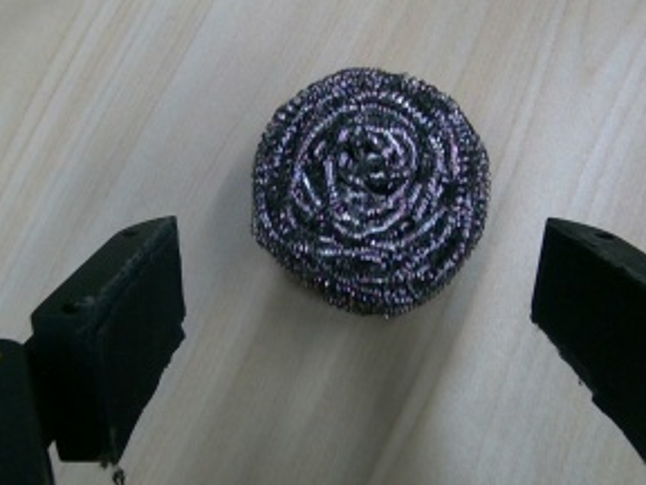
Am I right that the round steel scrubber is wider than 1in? Yes.
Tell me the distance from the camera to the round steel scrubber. 4in.
